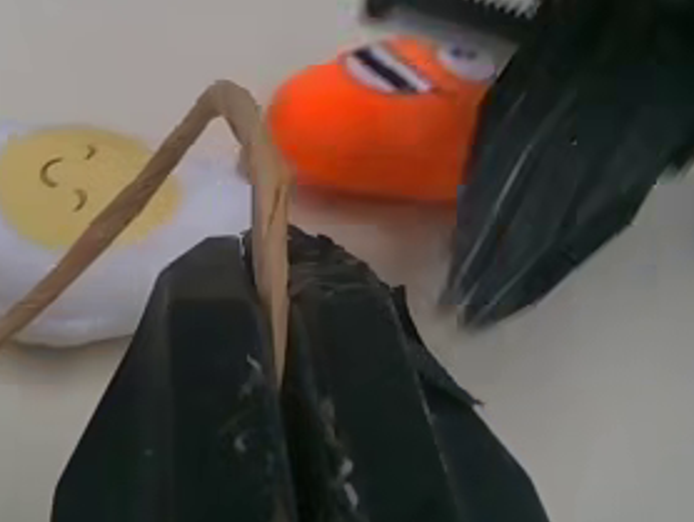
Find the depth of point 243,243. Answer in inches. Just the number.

3

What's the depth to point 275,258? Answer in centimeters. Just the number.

8

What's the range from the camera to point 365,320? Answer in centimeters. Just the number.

7

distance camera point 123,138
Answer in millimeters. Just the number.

252

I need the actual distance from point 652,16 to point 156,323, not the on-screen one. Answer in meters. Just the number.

0.16

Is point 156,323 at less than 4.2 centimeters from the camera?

No.

